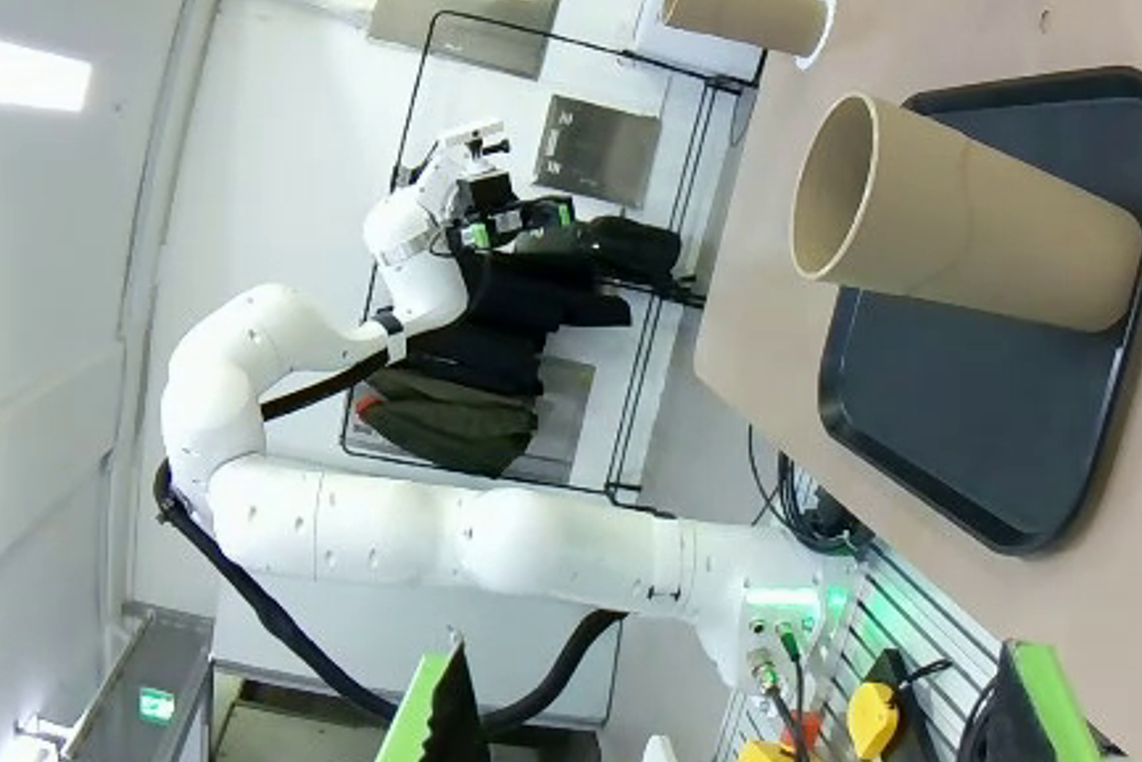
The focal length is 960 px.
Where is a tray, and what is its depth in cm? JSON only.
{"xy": [979, 410], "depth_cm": 55.3}
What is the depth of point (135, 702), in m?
4.111
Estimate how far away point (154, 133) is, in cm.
363.8
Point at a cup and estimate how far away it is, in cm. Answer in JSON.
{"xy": [908, 206], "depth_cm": 38.1}
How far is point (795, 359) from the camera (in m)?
0.846
